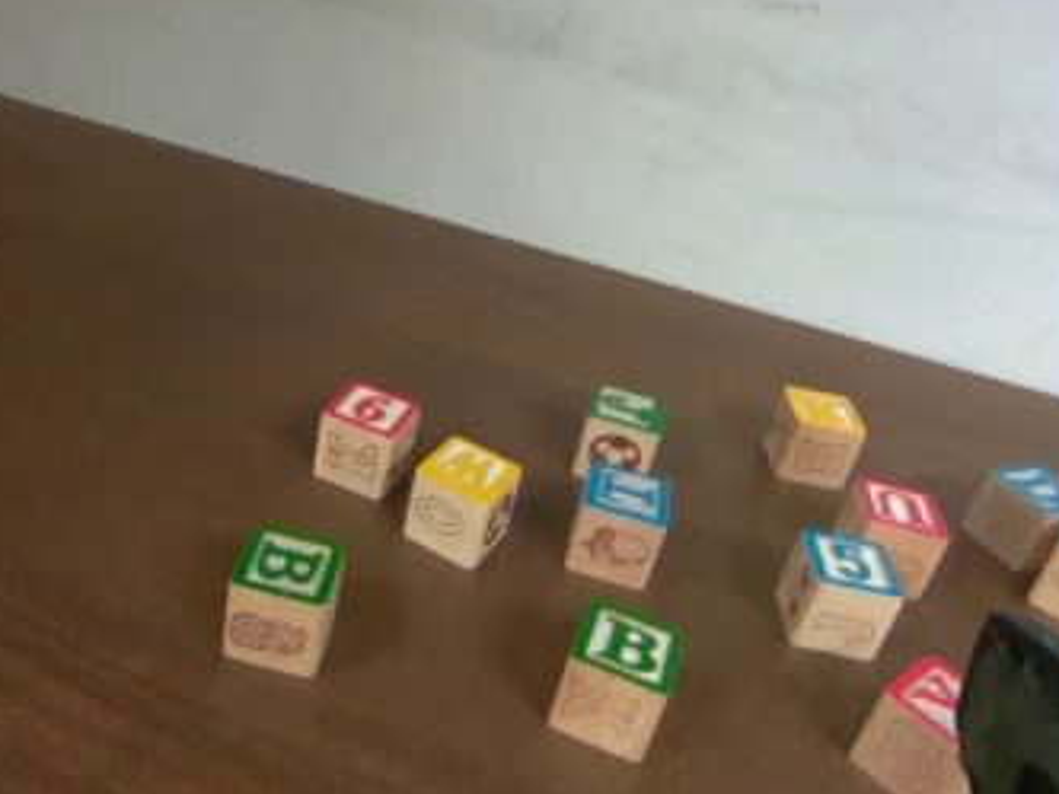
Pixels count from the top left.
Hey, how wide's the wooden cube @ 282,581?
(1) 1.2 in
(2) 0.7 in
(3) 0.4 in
(1) 1.2 in
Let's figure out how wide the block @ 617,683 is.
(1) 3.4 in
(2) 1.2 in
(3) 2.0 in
(2) 1.2 in
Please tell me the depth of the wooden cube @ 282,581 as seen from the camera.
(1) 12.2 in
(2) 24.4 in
(1) 12.2 in
